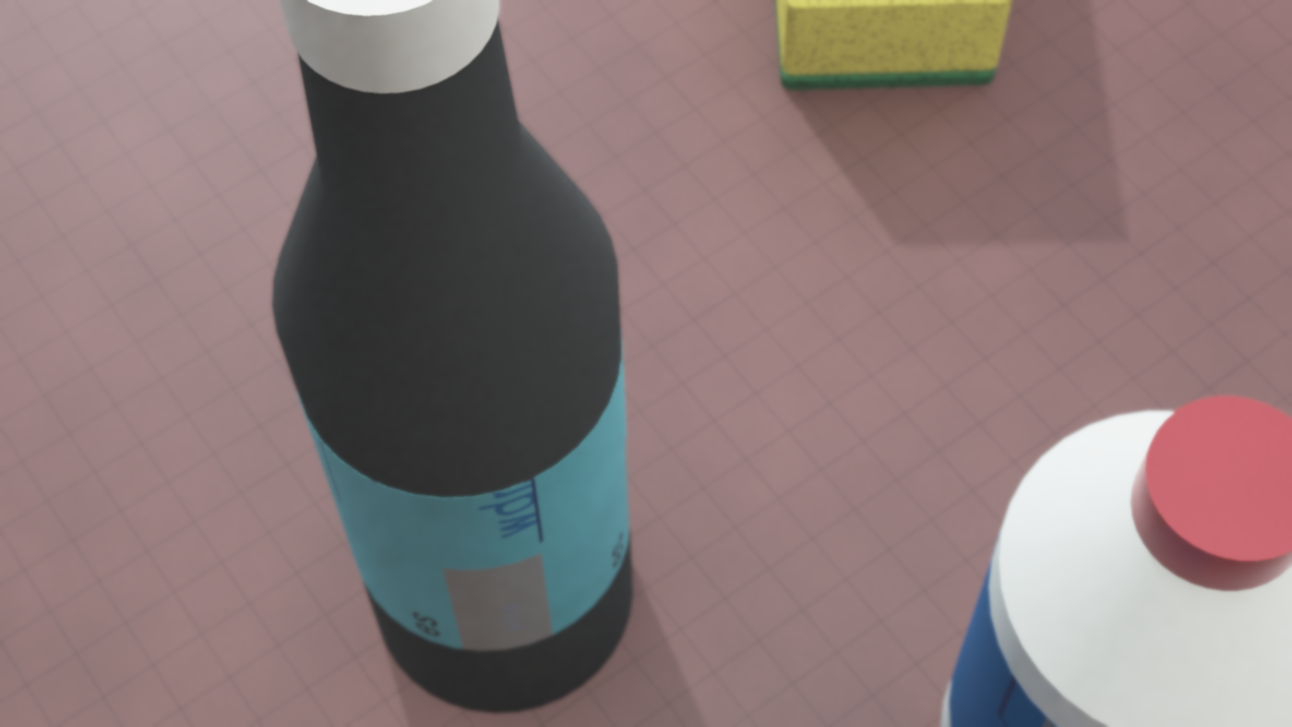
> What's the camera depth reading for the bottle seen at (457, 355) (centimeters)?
32.9
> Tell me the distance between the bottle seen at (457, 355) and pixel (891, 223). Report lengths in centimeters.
21.8
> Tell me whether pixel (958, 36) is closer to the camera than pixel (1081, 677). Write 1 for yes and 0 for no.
0
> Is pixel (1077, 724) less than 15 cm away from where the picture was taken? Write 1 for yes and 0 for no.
0
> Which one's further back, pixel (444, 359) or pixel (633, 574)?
pixel (633, 574)
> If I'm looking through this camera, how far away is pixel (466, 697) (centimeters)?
45.5
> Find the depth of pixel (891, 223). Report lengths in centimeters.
52.3
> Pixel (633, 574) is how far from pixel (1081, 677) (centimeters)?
14.1
